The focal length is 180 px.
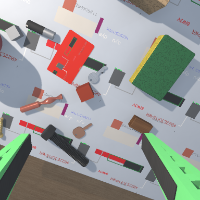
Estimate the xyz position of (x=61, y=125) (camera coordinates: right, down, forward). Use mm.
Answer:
(-82, 54, 373)

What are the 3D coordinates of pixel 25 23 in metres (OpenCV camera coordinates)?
(-0.133, -0.136, 0.313)

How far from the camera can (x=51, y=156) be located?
15.48 inches

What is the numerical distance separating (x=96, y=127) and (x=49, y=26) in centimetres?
21.6

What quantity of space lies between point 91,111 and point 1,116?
18.8 centimetres

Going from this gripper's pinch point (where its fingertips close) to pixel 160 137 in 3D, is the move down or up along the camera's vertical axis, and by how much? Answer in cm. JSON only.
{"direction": "down", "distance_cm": 5.8}

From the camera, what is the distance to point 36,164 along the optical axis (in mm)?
1269

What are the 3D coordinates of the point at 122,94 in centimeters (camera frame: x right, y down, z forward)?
(4.4, -1.1, 36.1)

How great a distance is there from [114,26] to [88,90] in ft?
0.41

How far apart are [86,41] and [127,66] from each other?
0.298 ft

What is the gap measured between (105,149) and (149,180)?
5.17 inches

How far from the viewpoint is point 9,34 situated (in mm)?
299

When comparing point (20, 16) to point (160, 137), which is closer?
point (20, 16)

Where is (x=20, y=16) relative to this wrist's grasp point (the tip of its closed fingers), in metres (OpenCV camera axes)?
(-0.133, -0.170, 0.211)

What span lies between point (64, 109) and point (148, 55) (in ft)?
0.62

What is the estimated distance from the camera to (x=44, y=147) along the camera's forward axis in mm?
386

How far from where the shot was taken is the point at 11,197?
1.34 m

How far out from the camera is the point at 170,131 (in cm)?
39.0

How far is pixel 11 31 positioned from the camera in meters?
0.30

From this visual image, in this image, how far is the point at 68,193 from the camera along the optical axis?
135.5 centimetres

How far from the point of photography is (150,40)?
334 millimetres
